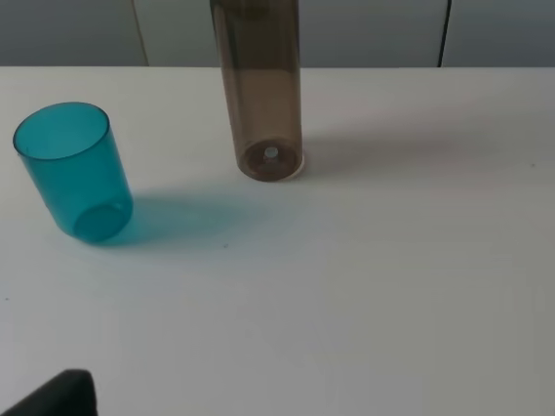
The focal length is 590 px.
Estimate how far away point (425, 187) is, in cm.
52.7
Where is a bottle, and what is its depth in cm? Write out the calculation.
Location: (257, 93)
Edge pixels: (224, 91), (299, 88)
Size in pixels = sqrt((299 - 224)^2 + (91 - 88)^2) = 75 px
True size ≈ 6.1 cm
Distance from the camera = focal length * true size / size in pixels = 590 * 6.1 / 75 = 48.0 cm
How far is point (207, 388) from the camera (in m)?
0.397
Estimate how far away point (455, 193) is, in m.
0.522
